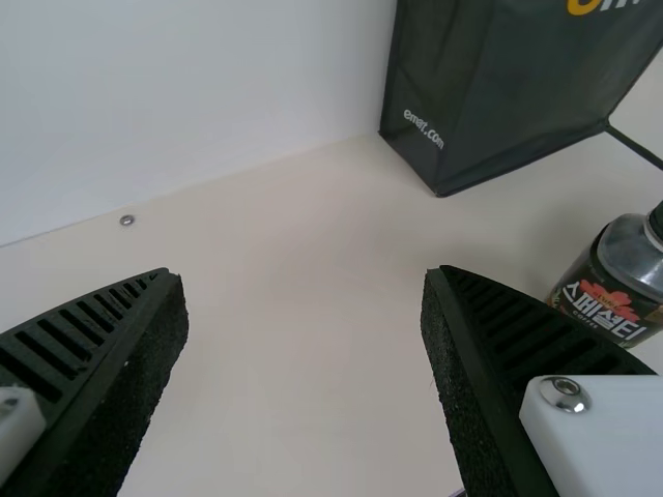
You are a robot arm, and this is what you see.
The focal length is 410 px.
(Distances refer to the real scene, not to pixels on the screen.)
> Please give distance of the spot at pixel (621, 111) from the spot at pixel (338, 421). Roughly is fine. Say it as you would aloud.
Fifty-eight centimetres.
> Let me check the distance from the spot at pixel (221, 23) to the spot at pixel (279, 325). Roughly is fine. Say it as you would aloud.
Twenty-seven centimetres.
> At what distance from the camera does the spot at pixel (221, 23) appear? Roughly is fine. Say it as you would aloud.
Thirty-four centimetres.
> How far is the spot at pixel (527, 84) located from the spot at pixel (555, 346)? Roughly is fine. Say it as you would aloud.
Thirty-seven centimetres.
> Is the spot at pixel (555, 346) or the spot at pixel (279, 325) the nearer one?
The spot at pixel (555, 346).
